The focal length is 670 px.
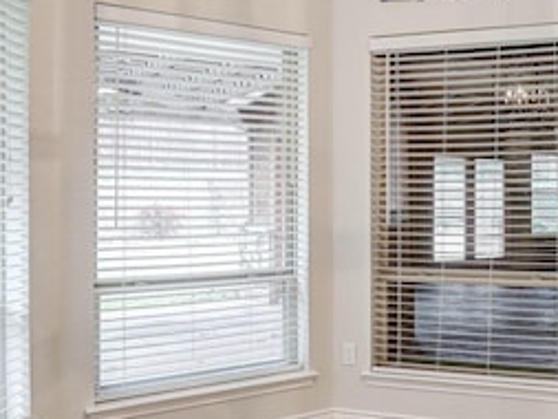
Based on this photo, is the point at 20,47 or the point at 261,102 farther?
the point at 261,102

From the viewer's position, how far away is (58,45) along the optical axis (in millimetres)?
3218

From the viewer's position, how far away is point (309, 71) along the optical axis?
3.87 meters

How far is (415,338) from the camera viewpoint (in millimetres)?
3946

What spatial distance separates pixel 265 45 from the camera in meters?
3.74

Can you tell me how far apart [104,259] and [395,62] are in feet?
6.41

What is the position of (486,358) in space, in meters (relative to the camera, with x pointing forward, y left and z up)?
(3.76, -1.19, -0.85)

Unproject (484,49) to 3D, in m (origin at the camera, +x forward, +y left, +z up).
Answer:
(3.70, -1.17, 0.91)

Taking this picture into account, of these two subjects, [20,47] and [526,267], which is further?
[526,267]

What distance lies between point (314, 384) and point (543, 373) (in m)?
1.31

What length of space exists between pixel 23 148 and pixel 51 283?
64cm

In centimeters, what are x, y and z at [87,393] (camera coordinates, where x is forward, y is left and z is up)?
(339, 92, -90)

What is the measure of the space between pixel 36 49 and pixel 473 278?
2.57 metres

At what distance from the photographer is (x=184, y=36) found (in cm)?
356

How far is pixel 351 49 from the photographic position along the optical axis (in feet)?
12.8

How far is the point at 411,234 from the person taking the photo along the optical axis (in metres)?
3.93

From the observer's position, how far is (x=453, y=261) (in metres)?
3.84

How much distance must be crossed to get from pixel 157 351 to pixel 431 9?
2.40 m

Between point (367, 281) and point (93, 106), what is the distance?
180 centimetres

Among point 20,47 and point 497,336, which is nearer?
point 20,47

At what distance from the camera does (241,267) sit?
378 cm
